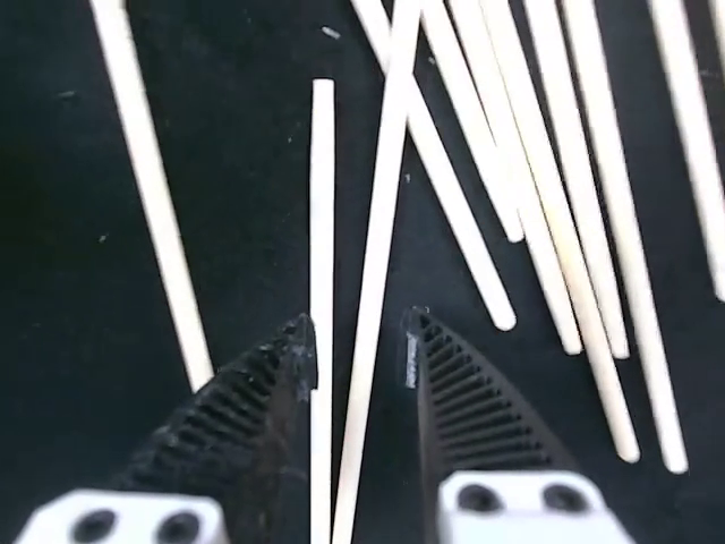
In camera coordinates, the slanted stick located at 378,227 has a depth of five inches.
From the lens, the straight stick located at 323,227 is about five inches away.
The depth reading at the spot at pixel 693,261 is five inches.
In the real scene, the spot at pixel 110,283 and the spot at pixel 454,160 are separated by four inches, point to point.
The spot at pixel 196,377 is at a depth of five inches.
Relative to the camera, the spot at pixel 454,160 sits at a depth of five inches.
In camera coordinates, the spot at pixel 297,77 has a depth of five inches.
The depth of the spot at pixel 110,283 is five inches.
